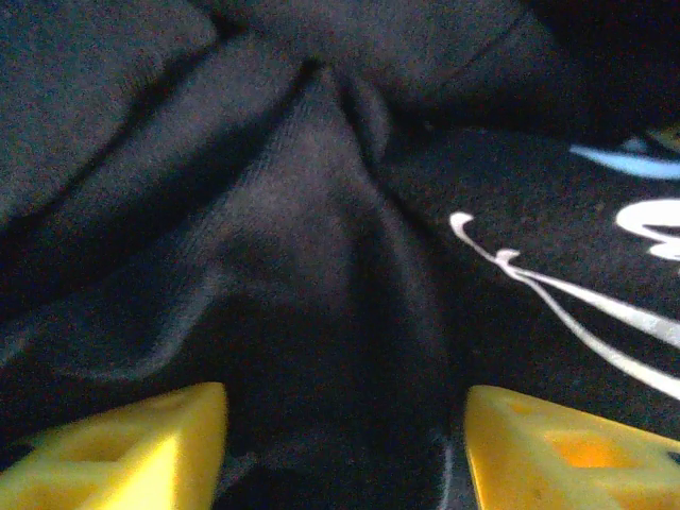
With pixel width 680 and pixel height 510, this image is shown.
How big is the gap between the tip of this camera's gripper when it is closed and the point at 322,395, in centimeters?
1.2

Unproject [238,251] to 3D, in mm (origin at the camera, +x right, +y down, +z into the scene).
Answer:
(-23, -1, 92)

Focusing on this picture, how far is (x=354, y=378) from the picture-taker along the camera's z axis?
106mm

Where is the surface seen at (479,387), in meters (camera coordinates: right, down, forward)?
(0.030, 0.028, 0.087)

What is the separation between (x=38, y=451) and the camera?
6.3 cm

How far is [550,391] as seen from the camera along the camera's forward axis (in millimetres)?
109

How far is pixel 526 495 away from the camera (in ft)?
0.211

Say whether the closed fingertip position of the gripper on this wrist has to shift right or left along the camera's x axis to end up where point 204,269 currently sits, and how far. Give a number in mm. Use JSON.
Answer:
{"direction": "left", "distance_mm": 30}

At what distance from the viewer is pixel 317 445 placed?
0.330 ft

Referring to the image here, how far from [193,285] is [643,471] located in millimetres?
82

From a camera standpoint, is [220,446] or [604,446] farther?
[220,446]

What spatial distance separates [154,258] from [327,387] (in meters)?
0.052

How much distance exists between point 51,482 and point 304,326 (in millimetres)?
57

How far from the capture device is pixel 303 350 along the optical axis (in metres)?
0.103

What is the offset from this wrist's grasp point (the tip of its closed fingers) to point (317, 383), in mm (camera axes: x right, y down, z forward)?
(-7, -2, 11)

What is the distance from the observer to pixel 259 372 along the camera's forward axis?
100 mm

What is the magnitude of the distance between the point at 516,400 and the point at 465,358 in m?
0.035

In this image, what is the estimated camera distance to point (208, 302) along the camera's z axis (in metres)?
0.088

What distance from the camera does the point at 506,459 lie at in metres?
0.072

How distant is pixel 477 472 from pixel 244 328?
0.060 meters

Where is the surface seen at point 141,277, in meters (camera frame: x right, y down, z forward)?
(-0.041, 0.005, 0.085)

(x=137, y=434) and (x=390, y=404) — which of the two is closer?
(x=137, y=434)

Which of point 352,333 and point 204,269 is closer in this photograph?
point 204,269
